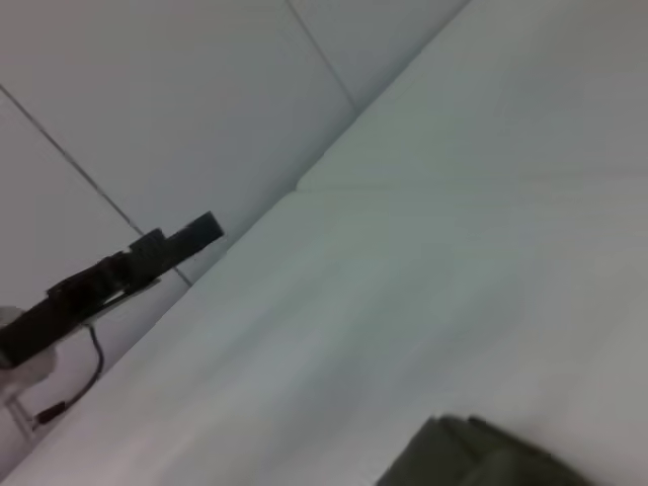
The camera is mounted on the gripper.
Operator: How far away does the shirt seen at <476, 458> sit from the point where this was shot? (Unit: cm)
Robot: approximately 31.3 cm
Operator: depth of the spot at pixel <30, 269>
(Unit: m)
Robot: approximately 0.777 m
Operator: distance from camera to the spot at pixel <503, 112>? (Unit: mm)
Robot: approximately 675 mm
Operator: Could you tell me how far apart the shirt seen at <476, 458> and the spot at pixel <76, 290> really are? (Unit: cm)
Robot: approximately 21.7 cm
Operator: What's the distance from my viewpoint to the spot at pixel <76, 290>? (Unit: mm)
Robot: approximately 306 mm
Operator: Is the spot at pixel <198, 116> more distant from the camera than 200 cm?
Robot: no
